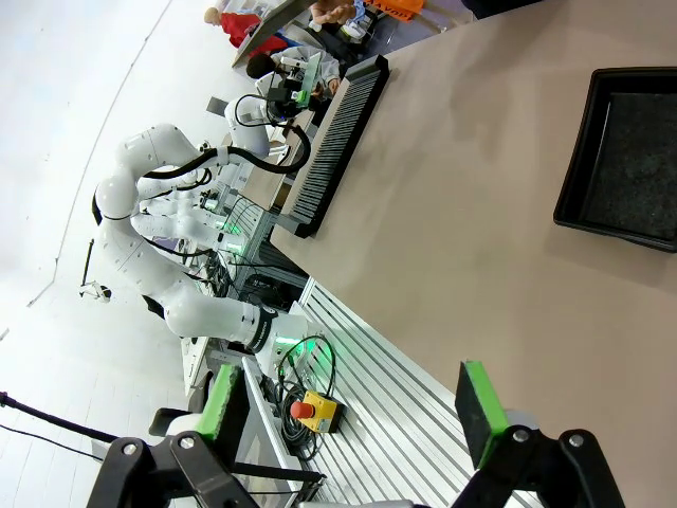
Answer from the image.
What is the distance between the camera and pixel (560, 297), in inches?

Close to 12.7 in.

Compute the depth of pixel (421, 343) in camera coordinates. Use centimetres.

I'd say 47.0 cm.

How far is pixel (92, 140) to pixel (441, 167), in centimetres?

approx 510.3 cm

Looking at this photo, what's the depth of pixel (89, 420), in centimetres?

272.9 cm or so.

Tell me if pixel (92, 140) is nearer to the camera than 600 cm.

Yes.

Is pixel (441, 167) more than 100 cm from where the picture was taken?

No.

